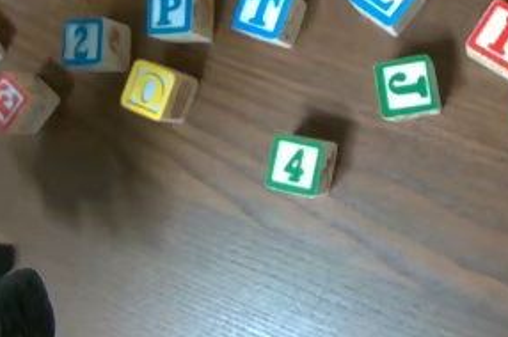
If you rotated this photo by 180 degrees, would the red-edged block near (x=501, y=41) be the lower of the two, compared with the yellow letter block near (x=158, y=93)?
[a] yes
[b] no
a
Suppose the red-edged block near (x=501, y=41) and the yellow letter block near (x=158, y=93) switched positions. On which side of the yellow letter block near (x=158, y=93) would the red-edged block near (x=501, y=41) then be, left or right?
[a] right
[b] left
b
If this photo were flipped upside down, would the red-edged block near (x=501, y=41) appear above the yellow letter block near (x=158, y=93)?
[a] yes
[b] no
b
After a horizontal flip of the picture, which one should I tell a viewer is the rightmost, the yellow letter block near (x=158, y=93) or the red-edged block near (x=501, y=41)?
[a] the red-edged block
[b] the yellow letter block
b
